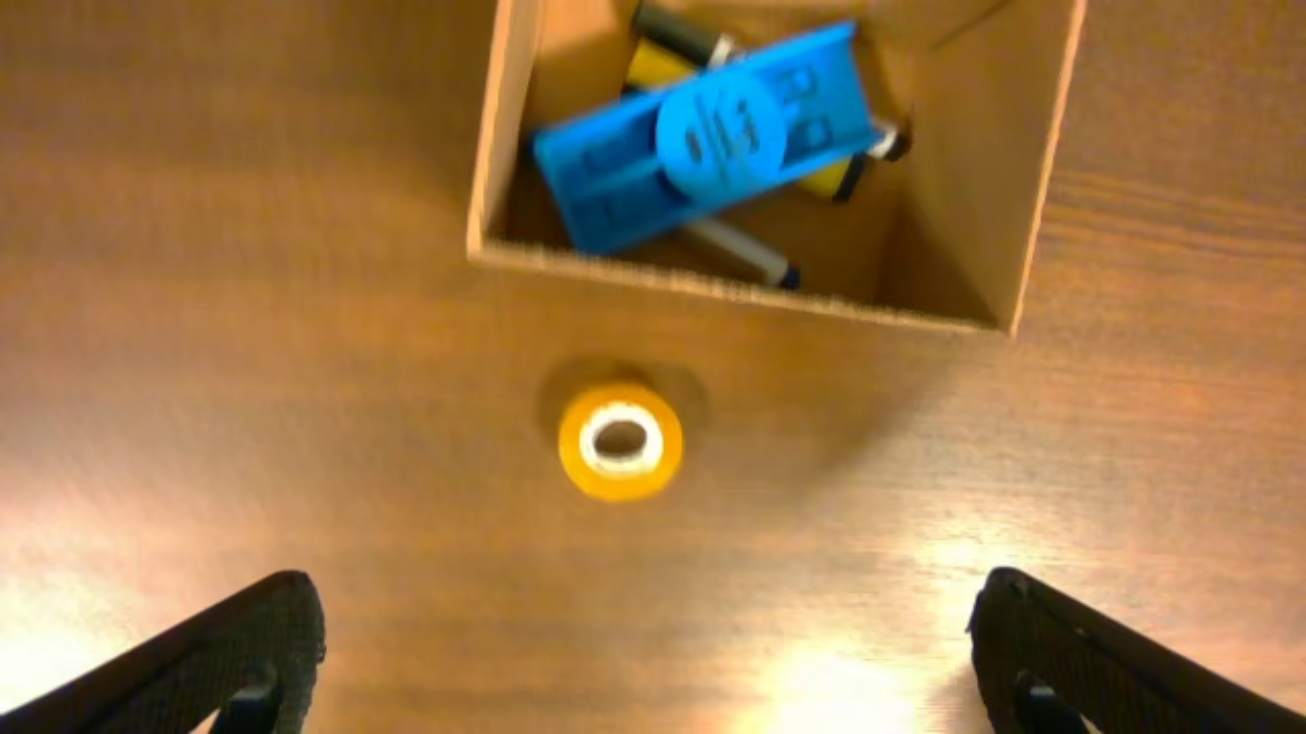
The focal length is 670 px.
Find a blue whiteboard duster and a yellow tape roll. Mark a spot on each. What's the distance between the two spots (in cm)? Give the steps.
Blue whiteboard duster: pixel (709, 141), depth ≈ 26.8 cm
Yellow tape roll: pixel (619, 478), depth ≈ 30.9 cm
Gap in the image plane ≈ 14.8 cm
Depth gap = 30.9 - 26.8 = 4.1 cm
Straight-line distance = √(gap in the image plane² + depth gap²) = √(14.8² + 4.1²) = 15.4 cm
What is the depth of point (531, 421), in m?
0.316
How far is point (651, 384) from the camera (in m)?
0.322
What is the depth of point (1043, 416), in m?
0.354
